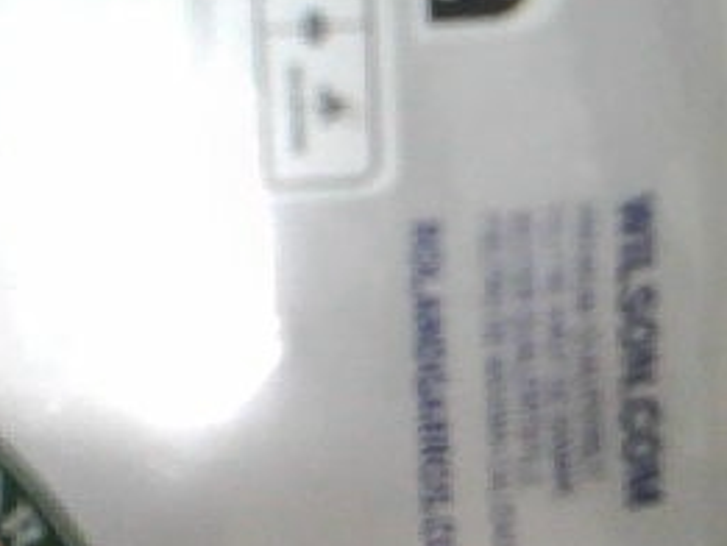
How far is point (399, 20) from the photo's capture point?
0.252 feet

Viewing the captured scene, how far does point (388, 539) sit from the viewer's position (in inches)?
3.27

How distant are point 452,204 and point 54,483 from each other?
0.092 feet

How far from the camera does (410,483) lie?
83 millimetres

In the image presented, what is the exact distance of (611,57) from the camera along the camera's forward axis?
0.260ft

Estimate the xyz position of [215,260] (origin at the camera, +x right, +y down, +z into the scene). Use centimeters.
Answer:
(-0.8, -0.1, 7.9)

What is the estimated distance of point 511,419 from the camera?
8.3cm

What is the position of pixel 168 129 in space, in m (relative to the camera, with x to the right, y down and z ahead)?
(-0.011, -0.008, 0.077)

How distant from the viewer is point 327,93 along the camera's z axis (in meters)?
0.077

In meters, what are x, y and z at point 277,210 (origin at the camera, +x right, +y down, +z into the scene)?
(-0.005, -0.004, 0.079)

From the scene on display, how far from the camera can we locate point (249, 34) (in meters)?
0.076

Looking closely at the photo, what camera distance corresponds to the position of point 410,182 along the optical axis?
7.9 cm

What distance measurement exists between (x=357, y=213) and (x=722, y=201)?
2.3 centimetres

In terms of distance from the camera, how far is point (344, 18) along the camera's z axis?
7.6 cm

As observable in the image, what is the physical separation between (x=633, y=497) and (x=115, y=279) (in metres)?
0.034
